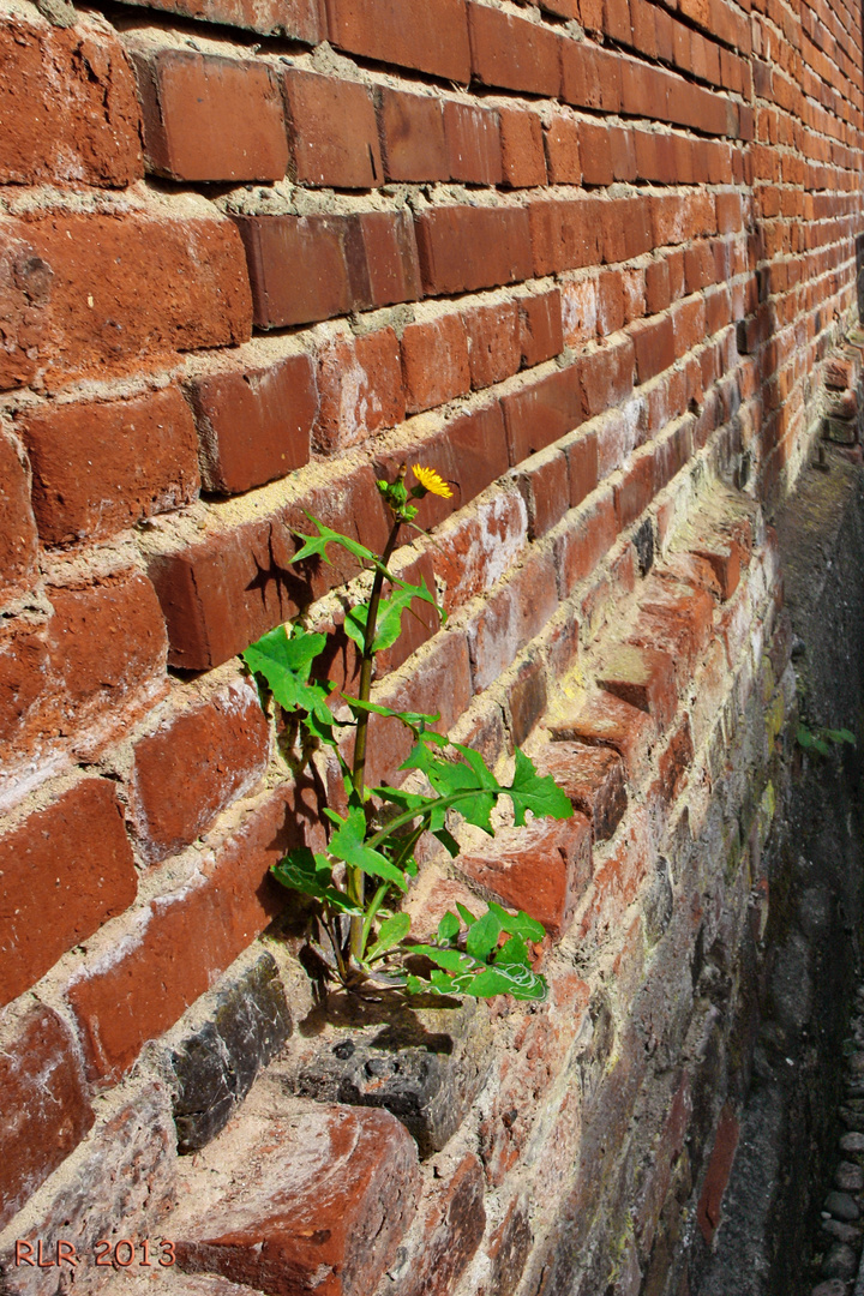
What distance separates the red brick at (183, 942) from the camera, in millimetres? 851
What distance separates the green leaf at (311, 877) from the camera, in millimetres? 925
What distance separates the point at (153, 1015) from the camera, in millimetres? 831
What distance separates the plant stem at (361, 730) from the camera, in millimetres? 970
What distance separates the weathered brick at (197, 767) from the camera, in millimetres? 864
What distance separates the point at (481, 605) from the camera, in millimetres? 1182
